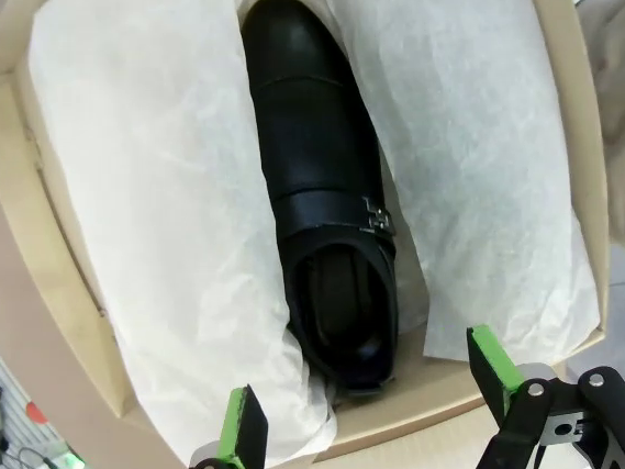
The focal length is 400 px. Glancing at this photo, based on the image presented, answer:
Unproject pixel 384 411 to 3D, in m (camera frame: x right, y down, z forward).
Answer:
(0.047, 0.115, 0.240)

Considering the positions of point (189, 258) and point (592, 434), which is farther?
point (189, 258)

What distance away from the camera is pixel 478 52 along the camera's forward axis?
18.5 centimetres

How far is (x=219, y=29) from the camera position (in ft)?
0.519

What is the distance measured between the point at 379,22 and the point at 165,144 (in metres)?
0.123

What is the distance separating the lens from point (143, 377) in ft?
0.776

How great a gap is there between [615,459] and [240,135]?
187 millimetres

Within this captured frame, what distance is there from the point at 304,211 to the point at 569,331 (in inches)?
7.44

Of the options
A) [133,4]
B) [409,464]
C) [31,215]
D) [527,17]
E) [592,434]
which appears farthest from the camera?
[409,464]

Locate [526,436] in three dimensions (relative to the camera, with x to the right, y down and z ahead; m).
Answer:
(0.053, 0.050, 0.080)

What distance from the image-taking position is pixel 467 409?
38.2 centimetres

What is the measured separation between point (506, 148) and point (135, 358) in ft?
0.844

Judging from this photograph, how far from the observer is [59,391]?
37.4cm

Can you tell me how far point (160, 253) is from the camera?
0.666 ft

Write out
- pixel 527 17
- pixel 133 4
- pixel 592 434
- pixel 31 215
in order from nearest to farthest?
pixel 592 434 → pixel 133 4 → pixel 527 17 → pixel 31 215

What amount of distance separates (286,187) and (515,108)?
0.433ft

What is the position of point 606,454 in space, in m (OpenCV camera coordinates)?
(0.075, 0.057, 0.071)

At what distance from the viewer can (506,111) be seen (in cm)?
19.0

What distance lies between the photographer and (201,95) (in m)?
0.169

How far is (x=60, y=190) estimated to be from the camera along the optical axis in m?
0.291

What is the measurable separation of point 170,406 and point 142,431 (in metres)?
0.213

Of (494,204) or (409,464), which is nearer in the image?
(494,204)

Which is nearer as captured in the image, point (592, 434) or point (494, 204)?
point (592, 434)
